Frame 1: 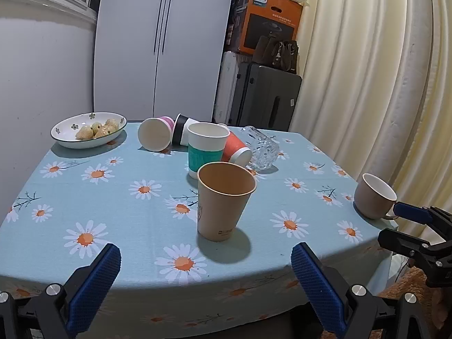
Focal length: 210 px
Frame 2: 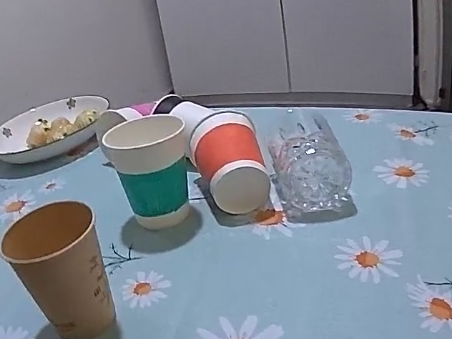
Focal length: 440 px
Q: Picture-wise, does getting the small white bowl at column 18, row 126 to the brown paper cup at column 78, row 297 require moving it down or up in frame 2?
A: down
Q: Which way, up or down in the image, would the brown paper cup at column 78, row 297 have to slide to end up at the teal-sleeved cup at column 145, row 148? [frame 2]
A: up
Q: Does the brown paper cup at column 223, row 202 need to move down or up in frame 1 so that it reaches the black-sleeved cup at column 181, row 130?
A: up
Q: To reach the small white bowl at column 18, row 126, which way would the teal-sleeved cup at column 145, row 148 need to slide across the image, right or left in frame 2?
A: left
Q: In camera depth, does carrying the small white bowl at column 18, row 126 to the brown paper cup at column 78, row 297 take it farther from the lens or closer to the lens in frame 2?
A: closer
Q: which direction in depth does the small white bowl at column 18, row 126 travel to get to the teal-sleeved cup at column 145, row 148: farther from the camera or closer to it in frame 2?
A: closer
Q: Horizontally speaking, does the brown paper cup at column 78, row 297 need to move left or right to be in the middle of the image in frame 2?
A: right
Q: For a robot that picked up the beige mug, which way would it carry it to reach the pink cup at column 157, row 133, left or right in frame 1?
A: left
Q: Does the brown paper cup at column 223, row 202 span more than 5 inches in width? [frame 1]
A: no
